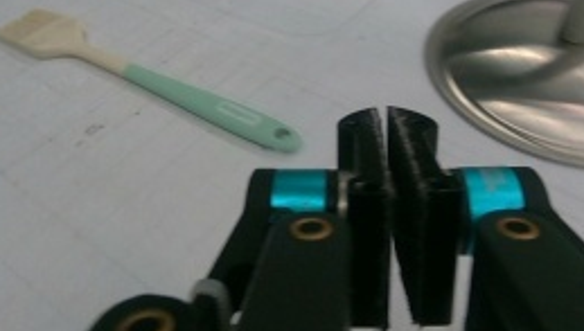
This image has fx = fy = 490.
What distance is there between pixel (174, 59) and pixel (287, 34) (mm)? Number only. 65
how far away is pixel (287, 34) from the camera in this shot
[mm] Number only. 281
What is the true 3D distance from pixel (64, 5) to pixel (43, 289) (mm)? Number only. 205
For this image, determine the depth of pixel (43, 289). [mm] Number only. 185
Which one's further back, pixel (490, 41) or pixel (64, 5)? pixel (64, 5)
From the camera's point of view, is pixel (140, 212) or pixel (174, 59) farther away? pixel (174, 59)
